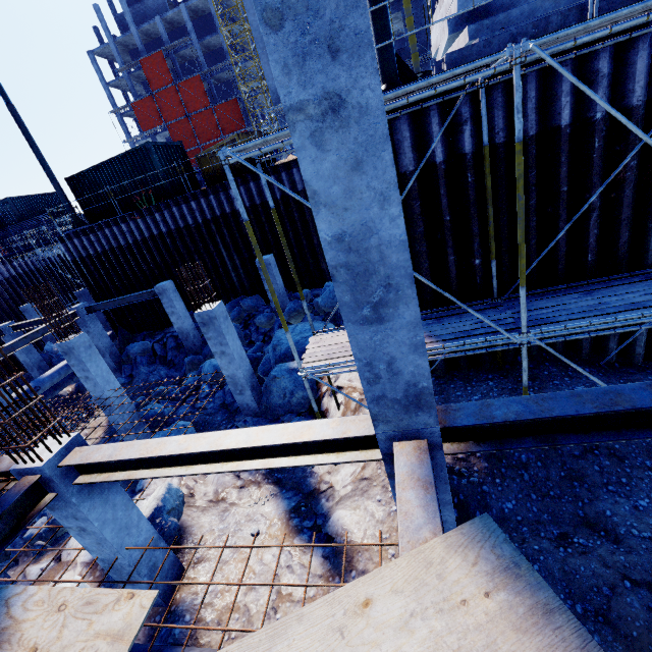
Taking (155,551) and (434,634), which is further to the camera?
(155,551)

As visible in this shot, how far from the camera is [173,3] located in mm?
49188

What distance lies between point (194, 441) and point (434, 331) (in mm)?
4600

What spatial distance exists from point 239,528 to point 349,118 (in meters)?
7.80

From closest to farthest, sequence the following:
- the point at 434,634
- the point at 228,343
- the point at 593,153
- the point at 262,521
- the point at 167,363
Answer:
the point at 434,634, the point at 593,153, the point at 262,521, the point at 228,343, the point at 167,363

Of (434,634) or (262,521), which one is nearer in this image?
(434,634)

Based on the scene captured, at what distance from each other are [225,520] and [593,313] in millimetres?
8354

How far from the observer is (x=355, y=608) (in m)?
2.07

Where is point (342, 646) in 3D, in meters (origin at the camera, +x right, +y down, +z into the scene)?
(0.10, 1.89, 1.92)

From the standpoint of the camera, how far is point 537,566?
4898 mm

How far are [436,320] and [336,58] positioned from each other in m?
5.57

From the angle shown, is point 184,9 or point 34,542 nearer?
point 34,542

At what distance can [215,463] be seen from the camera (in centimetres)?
415

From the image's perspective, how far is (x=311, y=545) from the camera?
438 cm

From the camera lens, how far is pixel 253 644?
2049mm

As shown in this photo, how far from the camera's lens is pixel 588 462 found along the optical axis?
5652 millimetres

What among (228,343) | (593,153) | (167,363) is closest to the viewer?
(593,153)

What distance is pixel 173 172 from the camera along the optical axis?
16.3m

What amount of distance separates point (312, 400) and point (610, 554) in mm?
5188

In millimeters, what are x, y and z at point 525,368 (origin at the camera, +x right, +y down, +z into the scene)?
(3489, 741, 5711)

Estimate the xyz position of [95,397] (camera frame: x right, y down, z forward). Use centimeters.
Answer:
(-769, 239, 1087)

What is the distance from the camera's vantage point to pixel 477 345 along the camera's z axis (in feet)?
18.6

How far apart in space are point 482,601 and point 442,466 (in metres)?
1.36
